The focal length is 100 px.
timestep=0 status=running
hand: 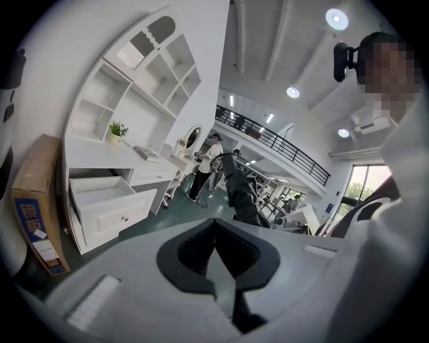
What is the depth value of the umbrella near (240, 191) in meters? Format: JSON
{"answer_m": 0.19}
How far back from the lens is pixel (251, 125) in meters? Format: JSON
{"answer_m": 4.78}
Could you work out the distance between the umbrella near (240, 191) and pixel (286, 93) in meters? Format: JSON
{"answer_m": 5.88}
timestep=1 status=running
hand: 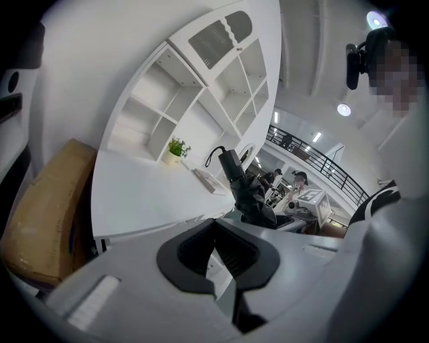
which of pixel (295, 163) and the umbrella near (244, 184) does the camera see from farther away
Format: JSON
{"answer": "pixel (295, 163)"}
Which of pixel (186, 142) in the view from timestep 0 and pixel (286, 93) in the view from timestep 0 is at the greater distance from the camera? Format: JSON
{"answer": "pixel (286, 93) in the view from timestep 0"}
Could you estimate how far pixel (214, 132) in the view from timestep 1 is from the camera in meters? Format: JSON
{"answer_m": 1.08}
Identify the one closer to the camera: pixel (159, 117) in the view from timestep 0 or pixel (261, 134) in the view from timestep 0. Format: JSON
{"answer": "pixel (159, 117) in the view from timestep 0"}
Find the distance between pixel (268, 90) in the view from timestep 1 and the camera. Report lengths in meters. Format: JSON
{"answer_m": 0.88}
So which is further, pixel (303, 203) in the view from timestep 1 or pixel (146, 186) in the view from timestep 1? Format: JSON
{"answer": "pixel (146, 186) in the view from timestep 1"}
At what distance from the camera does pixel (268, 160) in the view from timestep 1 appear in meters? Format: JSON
{"answer_m": 4.42}
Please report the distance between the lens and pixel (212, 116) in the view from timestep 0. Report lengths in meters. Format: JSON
{"answer_m": 2.69}
